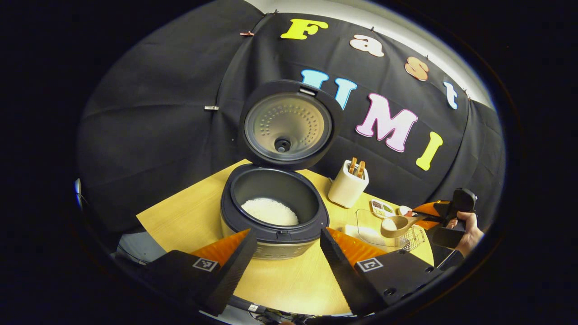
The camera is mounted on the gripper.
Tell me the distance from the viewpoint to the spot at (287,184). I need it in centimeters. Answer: 38.4 cm or so.
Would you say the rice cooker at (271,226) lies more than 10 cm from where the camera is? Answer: yes
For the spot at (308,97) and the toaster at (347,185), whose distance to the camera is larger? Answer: Looks like the toaster at (347,185).
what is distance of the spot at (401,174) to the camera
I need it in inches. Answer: Roughly 27.0 in from the viewpoint.
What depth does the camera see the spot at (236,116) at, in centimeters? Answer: The depth is 82.8 cm.
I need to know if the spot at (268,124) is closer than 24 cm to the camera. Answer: no
